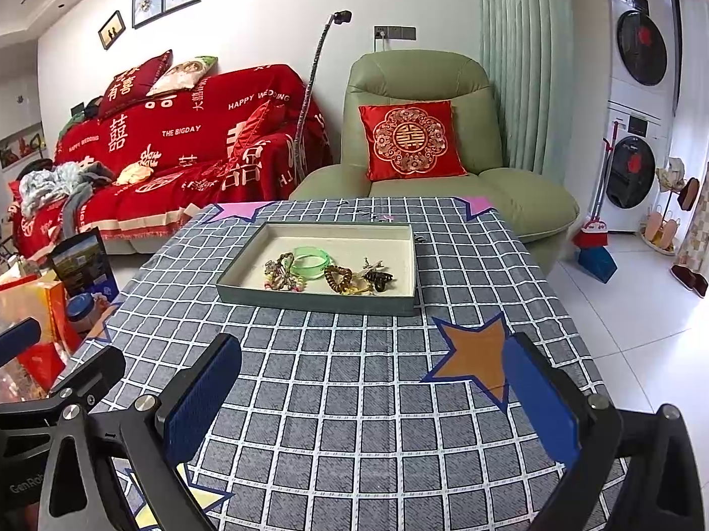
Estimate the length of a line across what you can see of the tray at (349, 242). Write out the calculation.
Real size ≈ 30.5 cm
Edge pixels: (231, 261), (415, 270)
Apparent size = √((415 − 231)² + (270 − 261)²) = 184 px
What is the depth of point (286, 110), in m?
1.516
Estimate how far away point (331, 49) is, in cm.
161.7
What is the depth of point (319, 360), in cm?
34.5
